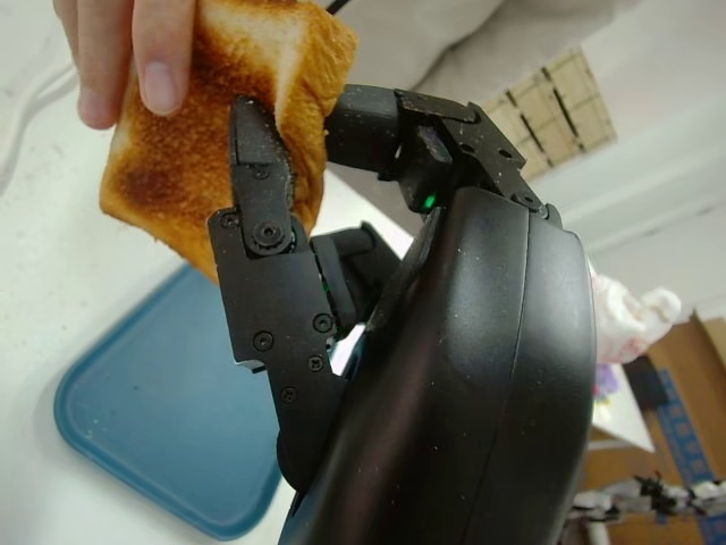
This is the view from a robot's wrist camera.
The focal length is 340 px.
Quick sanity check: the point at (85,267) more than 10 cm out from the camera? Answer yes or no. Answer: Yes.
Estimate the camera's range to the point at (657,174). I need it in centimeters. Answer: 269.9 cm.
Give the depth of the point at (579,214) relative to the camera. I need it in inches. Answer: 122.3 in.
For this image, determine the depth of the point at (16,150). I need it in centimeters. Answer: 23.7 cm.
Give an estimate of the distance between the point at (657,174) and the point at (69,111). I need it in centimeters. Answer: 365.6 cm.
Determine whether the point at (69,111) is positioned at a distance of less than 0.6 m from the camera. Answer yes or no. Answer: Yes.
